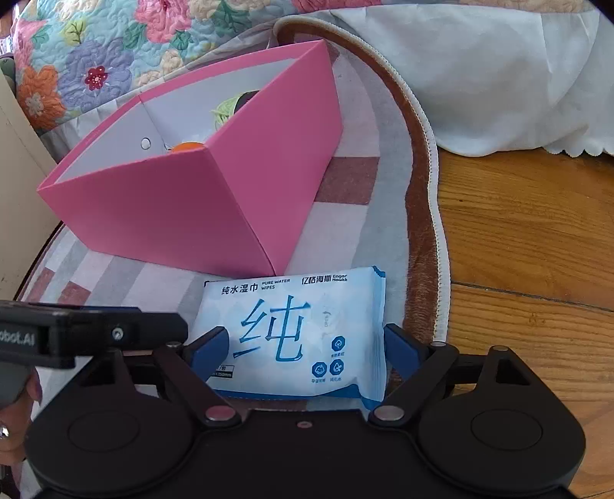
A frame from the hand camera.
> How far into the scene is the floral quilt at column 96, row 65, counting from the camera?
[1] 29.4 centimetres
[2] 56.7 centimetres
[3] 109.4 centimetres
1
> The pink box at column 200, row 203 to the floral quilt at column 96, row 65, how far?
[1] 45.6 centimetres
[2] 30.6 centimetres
1
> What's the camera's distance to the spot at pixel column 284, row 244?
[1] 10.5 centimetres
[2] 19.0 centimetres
2
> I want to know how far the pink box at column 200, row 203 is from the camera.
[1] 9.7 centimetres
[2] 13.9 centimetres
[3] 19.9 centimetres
2
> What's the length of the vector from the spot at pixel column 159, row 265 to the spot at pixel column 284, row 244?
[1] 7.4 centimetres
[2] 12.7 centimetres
2
